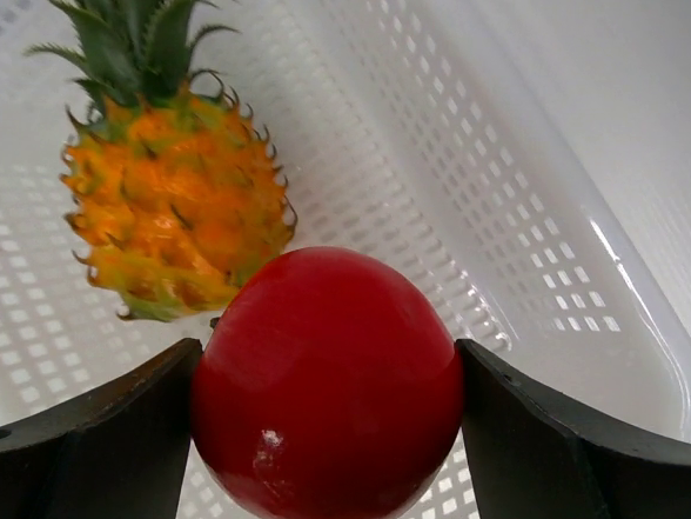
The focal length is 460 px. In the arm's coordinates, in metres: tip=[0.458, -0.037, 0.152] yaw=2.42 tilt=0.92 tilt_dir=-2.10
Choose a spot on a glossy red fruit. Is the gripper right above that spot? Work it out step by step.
Glossy red fruit: pixel (317, 412)
Spot straight below the gripper: (329, 348)
Error right in the image ≈ 0.009 m (measured parallel to the ground, though from here the point appears left of the landing spot)
Error up in the image ≈ -0.010 m
Image right, in the arm's axes = (cos(yaw), sin(yaw)) = (cos(2.42), sin(2.42)) = (-0.751, 0.661)
Image up, in the arm's axes = (-sin(yaw), cos(yaw)) = (-0.661, -0.751)
Move = error right * image right + error up * image up = 0.009 * (-0.751, 0.661) + (-0.010) * (-0.661, -0.751) = (0.000, 0.013) m
Target = tip + move = (0.458, -0.037) + (0.000, 0.013) = (0.458, -0.024) m
Distance to move = sqrt(0.000^2 + 0.013^2) = 0.013 m
Lined up (within 0.02 m)? 0.013 < 0.02, so yes
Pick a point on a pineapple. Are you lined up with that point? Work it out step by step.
Pineapple: pixel (170, 212)
Spot straight below the gripper: (329, 348)
Error right in the image ≈ -0.072 m
Error up in the image ≈ 0.050 m
Image right, in the arm's axes = (cos(yaw), sin(yaw)) = (cos(2.42), sin(2.42)) = (-0.751, 0.661)
Image up, in the arm's axes = (-sin(yaw), cos(yaw)) = (-0.661, -0.751)
Move = error right * image right + error up * image up = -0.072 * (-0.751, 0.661) + 0.050 * (-0.661, -0.751) = (0.021, -0.085) m
Target = tip + move = (0.458, -0.037) + (0.021, -0.085) = (0.479, -0.122) m
Distance to move = sqrt(0.021^2 + (-0.085)^2) = 0.088 m
Lined up (within 0.02 m)? 0.088 >= 0.02, so no
